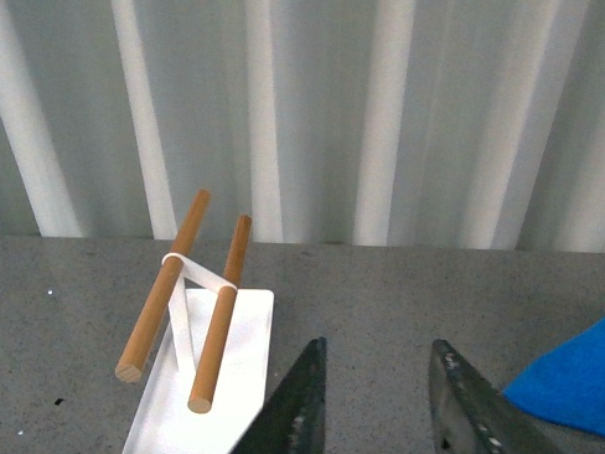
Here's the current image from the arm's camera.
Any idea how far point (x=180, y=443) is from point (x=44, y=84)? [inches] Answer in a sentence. In the real scene, point (x=180, y=443) and point (x=44, y=84) are separated by 17.6 in, point to point.
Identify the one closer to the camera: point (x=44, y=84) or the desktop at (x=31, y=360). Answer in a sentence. Of the desktop at (x=31, y=360) and point (x=44, y=84), the one nearer the lens is the desktop at (x=31, y=360).
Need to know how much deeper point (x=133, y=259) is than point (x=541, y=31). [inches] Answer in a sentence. The front-to-back separation from point (x=541, y=31) back to point (x=133, y=259) is 4.6 in.
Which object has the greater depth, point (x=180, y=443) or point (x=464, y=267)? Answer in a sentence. Depth comparison of point (x=180, y=443) and point (x=464, y=267): the farther is point (x=464, y=267).
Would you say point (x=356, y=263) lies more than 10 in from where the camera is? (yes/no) yes
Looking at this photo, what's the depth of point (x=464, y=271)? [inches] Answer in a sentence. From the viewpoint of this photo, point (x=464, y=271) is 25.4 in away.
